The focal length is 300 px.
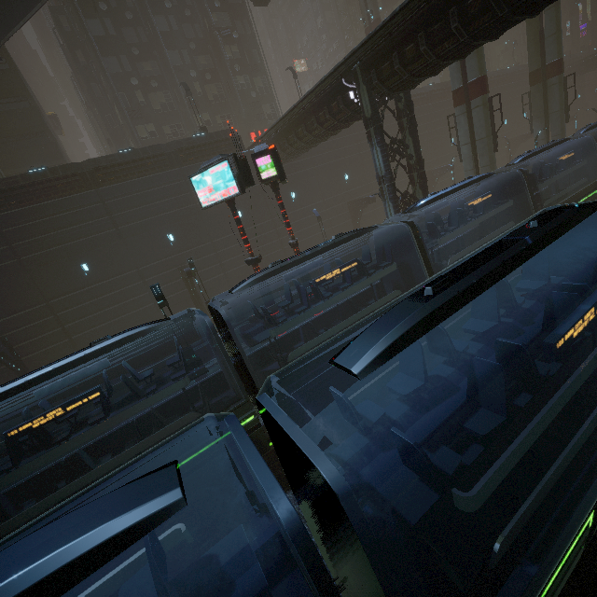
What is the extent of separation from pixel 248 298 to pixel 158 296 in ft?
49.4

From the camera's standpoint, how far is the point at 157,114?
31641 mm

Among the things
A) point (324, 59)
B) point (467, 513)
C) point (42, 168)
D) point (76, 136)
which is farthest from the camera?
point (76, 136)

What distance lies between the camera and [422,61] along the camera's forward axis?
12359 mm

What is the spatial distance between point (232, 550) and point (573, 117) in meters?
66.0

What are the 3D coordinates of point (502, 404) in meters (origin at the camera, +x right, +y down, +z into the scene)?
(2.55, 1.33, 3.74)

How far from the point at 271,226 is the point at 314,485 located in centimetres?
2588

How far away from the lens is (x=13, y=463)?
22.2 feet

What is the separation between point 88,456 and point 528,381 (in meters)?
11.1

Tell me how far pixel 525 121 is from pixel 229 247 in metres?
49.9

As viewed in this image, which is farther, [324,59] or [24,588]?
[324,59]

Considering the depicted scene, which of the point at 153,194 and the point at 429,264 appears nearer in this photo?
the point at 429,264

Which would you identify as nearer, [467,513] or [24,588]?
[24,588]

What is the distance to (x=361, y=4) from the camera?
34188 millimetres

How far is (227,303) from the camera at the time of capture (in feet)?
86.7

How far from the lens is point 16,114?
26.0 m

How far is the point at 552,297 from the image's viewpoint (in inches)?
188

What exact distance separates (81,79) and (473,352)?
44.6m

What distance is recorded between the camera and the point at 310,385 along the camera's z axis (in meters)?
9.85

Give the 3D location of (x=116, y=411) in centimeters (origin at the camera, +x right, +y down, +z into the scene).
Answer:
(-525, 326, 859)

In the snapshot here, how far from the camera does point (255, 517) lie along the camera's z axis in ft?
28.8

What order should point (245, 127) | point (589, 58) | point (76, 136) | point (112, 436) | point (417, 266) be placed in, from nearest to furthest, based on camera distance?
point (112, 436) < point (417, 266) < point (245, 127) < point (589, 58) < point (76, 136)

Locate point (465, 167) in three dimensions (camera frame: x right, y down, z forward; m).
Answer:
(12.48, -9.77, 22.25)
